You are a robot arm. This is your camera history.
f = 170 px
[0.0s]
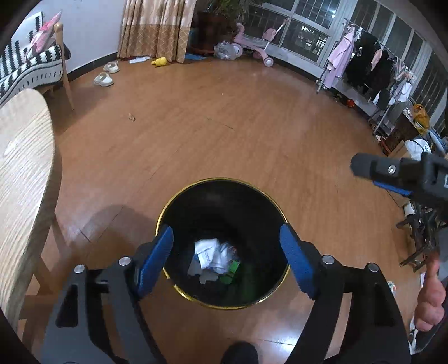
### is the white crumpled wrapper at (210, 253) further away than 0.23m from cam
yep

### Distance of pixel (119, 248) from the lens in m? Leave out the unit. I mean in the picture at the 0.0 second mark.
0.43

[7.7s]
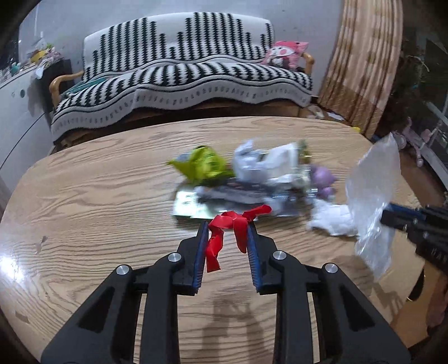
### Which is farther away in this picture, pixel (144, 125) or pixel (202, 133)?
pixel (144, 125)

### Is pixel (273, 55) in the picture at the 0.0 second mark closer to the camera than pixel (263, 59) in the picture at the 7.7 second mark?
nope

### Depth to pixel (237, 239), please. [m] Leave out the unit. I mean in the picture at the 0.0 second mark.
0.46

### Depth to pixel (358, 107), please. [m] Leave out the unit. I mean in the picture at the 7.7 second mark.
1.43

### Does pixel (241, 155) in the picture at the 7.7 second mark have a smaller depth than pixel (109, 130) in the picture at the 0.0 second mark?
yep

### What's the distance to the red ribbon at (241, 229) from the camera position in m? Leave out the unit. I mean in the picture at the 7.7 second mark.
0.11

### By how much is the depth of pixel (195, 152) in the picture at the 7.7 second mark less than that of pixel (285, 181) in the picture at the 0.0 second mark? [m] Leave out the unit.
0.52

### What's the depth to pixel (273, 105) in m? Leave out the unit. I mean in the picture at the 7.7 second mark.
0.95

